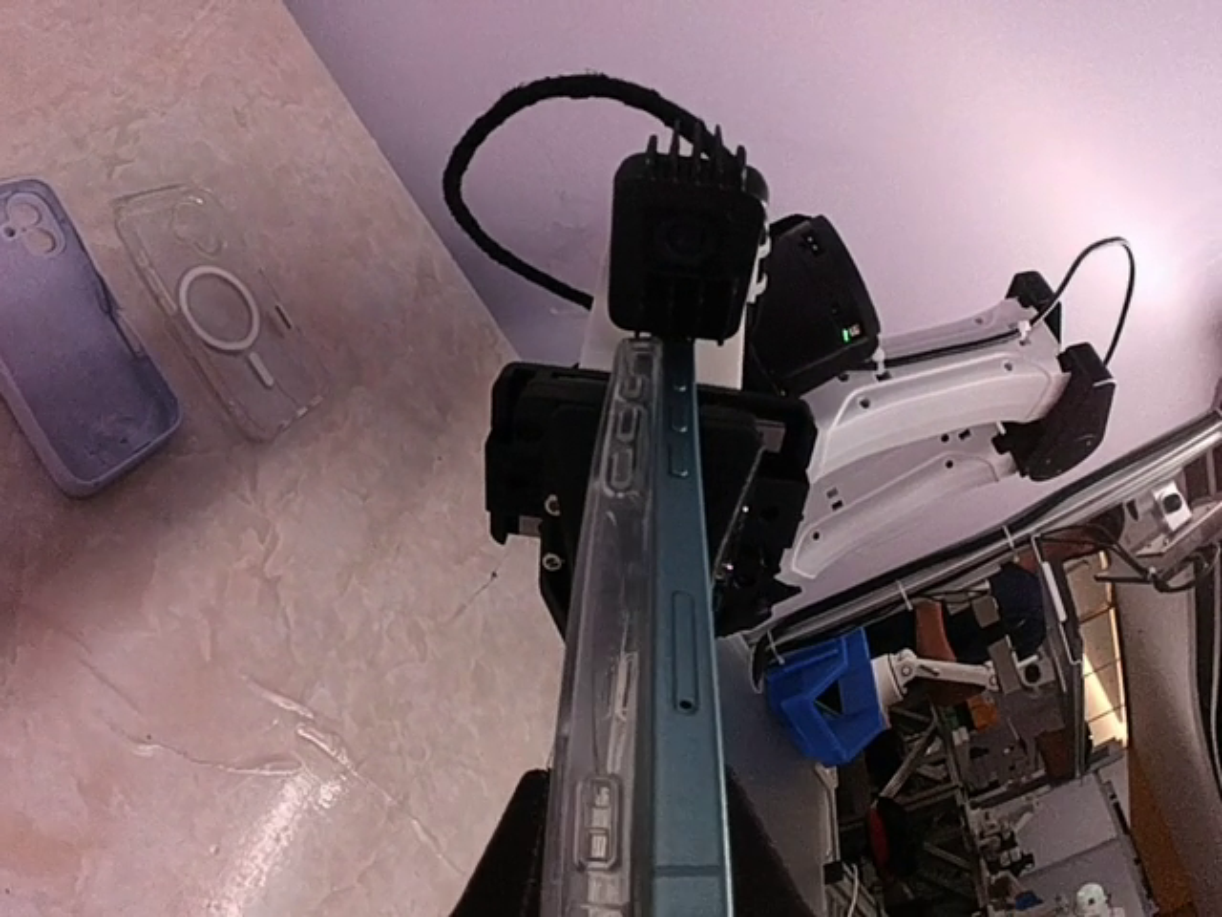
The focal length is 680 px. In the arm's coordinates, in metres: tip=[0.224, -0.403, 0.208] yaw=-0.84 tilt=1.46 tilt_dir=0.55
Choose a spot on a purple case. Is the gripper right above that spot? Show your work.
Purple case: at (90, 400)
Where the gripper would land: (134, 864)
Gap right in the image ~ -0.105 m
Gap up in the image ~ 0.152 m
Image right, in the arm's axes = (cos(yaw), sin(yaw)) = (cos(-0.84), sin(-0.84)) = (0.667, -0.745)
Image up, in the arm's axes = (-sin(yaw), cos(yaw)) = (0.745, 0.667)
Move = gap right * image right + gap up * image up = -0.105 * (0.667, -0.745) + 0.152 * (0.745, 0.667) = (0.043, 0.180) m
New position = tip + move = (0.224, -0.403) + (0.043, 0.180) = (0.267, -0.223) m
Distance to move = sqrt(0.043**2 + 0.180**2) = 0.185 m
Lined up (within 0.02 m)? 0.185 >= 0.02, so no
